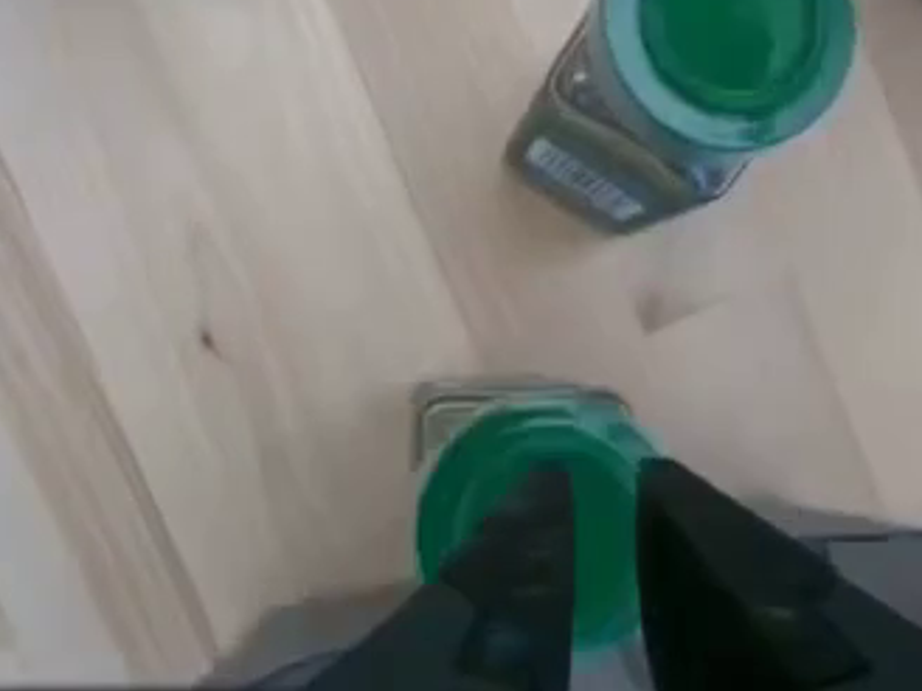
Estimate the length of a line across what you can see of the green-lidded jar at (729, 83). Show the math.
Physical size ≈ 4.1 cm
Endpoints: (591, 6), (804, 126)
Size in pixels = sqrt((804 - 591)^2 + (126 - 6)^2) = 244 px
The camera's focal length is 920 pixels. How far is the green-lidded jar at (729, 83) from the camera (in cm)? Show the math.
Depth = focal length * physical size / size in pixels = 920 * 4.1 / 244 = 15.5 cm
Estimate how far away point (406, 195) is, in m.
0.250
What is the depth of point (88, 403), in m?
0.240
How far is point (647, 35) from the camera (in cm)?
14.9
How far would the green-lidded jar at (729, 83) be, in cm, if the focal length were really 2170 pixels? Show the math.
Depth = focal length * physical size / size in pixels = 2170 * 4.1 / 244 = 36.5 cm
